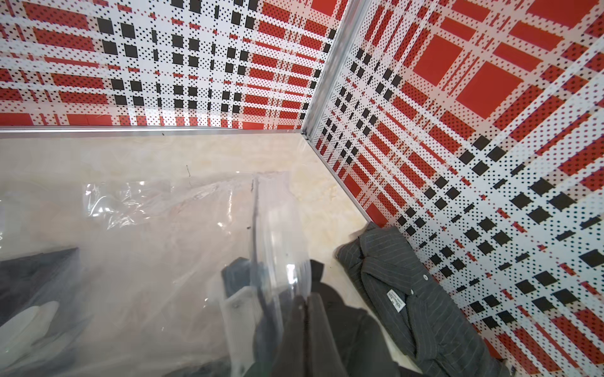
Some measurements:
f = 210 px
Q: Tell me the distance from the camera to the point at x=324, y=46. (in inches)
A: The z-distance from the camera to the point at x=324, y=46 is 23.1 inches.
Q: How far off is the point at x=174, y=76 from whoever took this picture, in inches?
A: The point at x=174, y=76 has a depth from the camera of 18.5 inches.
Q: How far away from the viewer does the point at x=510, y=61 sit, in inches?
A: The point at x=510, y=61 sits 14.0 inches from the camera.
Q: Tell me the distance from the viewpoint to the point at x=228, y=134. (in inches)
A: The point at x=228, y=134 has a depth from the camera of 22.4 inches.
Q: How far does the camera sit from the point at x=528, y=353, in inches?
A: The distance between the camera and the point at x=528, y=353 comes out to 15.6 inches.
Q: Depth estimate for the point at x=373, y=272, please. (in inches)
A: From the look of it, the point at x=373, y=272 is 15.9 inches from the camera.
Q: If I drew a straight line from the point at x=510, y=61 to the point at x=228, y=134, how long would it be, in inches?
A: The estimated distance from the point at x=228, y=134 to the point at x=510, y=61 is 23.3 inches.
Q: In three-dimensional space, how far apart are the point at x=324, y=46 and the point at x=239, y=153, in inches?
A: A straight line from the point at x=324, y=46 to the point at x=239, y=153 would be 14.4 inches long.
